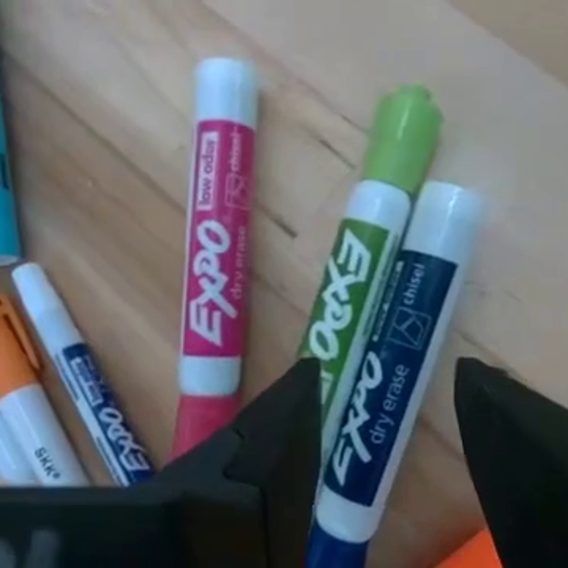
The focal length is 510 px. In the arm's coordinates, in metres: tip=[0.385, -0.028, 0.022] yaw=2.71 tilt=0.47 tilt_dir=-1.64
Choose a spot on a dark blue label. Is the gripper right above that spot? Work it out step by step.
Dark blue label: pixel (417, 292)
Going straight down, the gripper lands at: (394, 367)
Error right in the image ≈ 0.005 m
Error up in the image ≈ 0.019 m
Image right, in the arm's axes = (cos(yaw), sin(yaw)) = (cos(2.71), sin(2.71)) = (-0.908, 0.418)
Image up, in the arm's axes = (-sin(yaw), cos(yaw)) = (-0.418, -0.908)
Move = error right × image right + error up × image up = 0.005 × (-0.908, 0.418) + 0.019 × (-0.418, -0.908) = (-0.012, -0.015) m
Target = tip + move = (0.385, -0.028) + (-0.012, -0.015) = (0.373, -0.043) m
Length of the move = √((-0.012)² + (-0.015)²) = 0.019 m
Lined up (within 0.02 m)? 0.019 < 0.02, so yes
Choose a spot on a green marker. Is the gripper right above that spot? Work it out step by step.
Green marker: pixel (409, 117)
Going straight down, the gripper lands at: (394, 367)
Error right in the image ≈ 0.003 m
Error up in the image ≈ 0.064 m
Image right, in the arm's axes = (cos(yaw), sin(yaw)) = (cos(2.71), sin(2.71)) = (-0.908, 0.418)
Image up, in the arm's axes = (-sin(yaw), cos(yaw)) = (-0.418, -0.908)
Move = error right × image right + error up × image up = 0.003 × (-0.908, 0.418) + 0.064 × (-0.418, -0.908) = (-0.029, -0.057) m
Target = tip + move = (0.385, -0.028) + (-0.029, -0.057) = (0.356, -0.085) m
Length of the move = √((-0.029)² + (-0.057)²) = 0.064 m
Lined up (within 0.02 m)? 0.064 ≥ 0.02, so no
